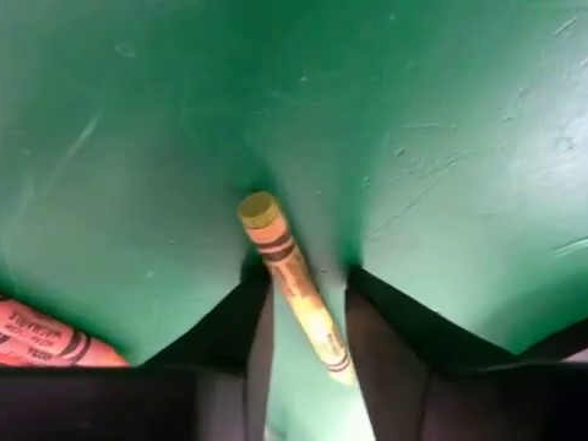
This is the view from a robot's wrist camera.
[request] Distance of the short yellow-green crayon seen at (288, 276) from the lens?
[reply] 9.5 cm
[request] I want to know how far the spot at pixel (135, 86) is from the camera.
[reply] 6.5 cm
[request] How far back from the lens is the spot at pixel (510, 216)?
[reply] 9.7 cm
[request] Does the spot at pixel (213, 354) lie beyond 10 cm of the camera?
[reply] no
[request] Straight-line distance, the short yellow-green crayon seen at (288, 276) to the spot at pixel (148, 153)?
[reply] 4.2 cm
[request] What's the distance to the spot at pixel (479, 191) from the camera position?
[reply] 9.0 cm
